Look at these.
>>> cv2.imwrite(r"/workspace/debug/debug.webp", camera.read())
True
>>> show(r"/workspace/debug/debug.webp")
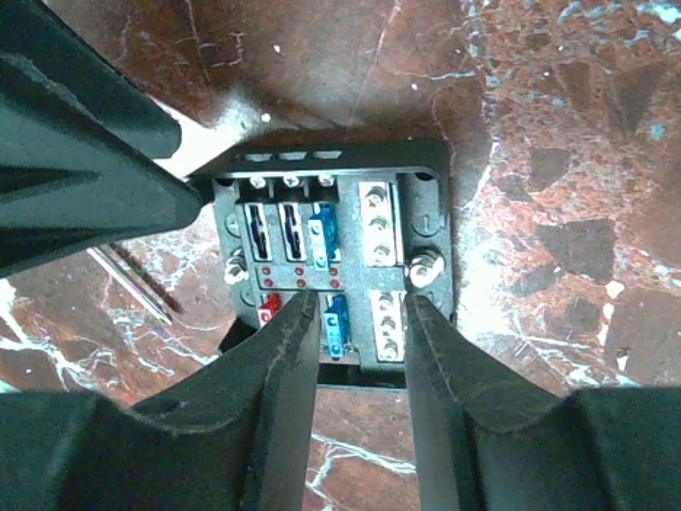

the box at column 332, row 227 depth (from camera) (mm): 190
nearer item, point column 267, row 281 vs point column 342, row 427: point column 267, row 281
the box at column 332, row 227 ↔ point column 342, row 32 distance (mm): 64
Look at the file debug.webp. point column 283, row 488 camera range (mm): 82
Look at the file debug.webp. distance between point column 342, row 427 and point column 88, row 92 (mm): 178
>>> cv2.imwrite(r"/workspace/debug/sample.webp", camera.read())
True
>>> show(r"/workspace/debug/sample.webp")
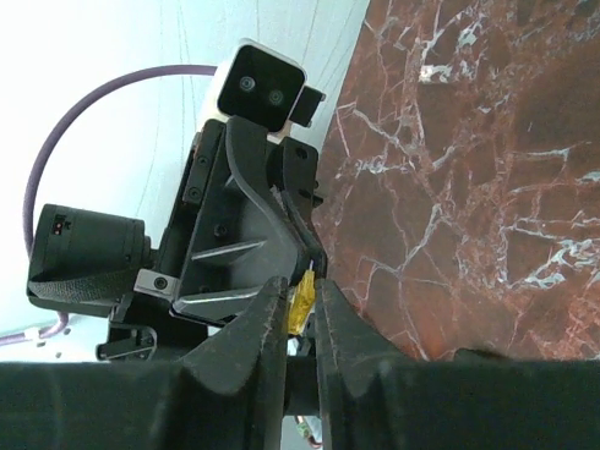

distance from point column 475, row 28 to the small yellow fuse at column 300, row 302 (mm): 361
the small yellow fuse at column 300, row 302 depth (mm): 144
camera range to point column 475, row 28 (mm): 410
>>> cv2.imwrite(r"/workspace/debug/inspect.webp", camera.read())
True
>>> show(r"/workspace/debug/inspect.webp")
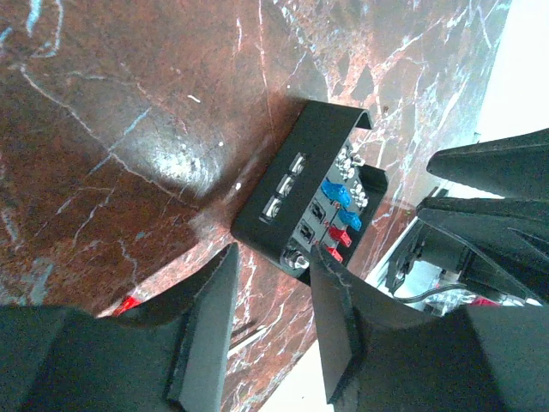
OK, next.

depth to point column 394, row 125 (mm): 287
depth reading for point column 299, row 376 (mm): 314
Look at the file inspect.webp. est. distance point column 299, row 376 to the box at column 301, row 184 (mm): 229
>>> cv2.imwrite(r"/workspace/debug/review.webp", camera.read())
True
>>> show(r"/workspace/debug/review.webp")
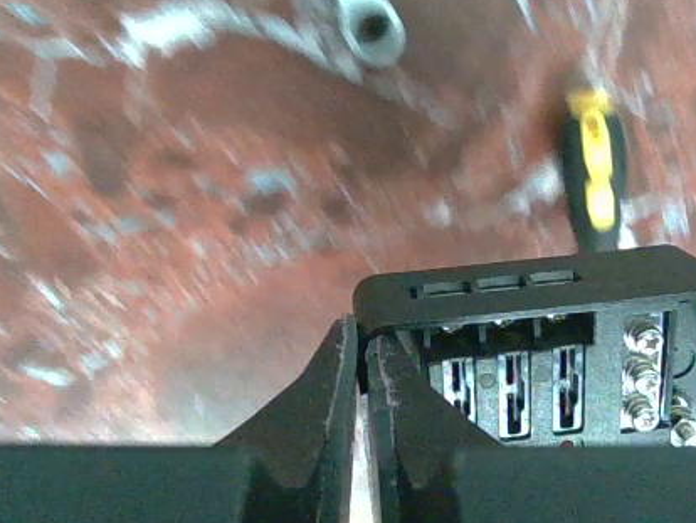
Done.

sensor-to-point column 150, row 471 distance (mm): 35
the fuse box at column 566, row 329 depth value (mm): 144
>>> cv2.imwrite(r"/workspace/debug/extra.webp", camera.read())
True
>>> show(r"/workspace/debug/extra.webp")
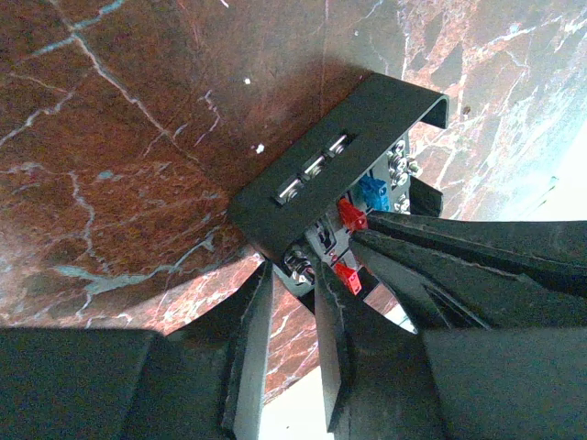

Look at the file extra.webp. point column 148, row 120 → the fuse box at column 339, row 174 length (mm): 61
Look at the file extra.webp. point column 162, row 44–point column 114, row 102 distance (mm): 19
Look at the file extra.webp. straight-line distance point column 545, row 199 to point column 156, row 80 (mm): 705
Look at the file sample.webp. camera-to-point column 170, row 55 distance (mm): 644
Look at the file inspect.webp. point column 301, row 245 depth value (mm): 177
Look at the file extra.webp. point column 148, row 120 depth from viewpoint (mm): 96
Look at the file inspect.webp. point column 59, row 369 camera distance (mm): 33
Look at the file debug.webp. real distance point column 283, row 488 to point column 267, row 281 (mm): 128
